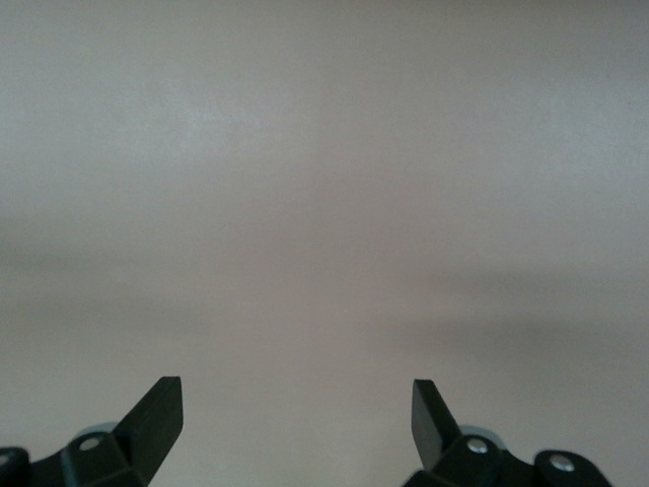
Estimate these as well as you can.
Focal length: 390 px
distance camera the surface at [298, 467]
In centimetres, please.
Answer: It's 59.7 cm away.
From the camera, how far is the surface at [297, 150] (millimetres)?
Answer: The camera is 517 mm from the surface at [297, 150].
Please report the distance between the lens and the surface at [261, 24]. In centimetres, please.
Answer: Around 49.2 cm.
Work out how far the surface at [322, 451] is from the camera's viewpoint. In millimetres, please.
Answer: Somewhere near 590 mm.
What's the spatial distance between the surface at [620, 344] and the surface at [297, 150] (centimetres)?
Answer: Close to 51.2 cm.
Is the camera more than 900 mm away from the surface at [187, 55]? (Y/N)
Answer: N
